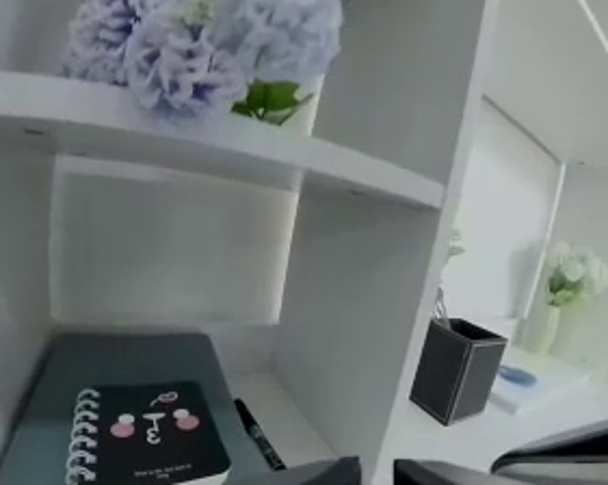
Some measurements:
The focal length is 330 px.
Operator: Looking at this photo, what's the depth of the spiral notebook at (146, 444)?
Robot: Approx. 16.3 cm.
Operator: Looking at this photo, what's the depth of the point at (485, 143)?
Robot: Approx. 54.8 cm.
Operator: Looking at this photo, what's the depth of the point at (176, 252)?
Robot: Approx. 36.2 cm.
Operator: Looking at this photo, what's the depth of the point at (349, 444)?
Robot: Approx. 24.6 cm.
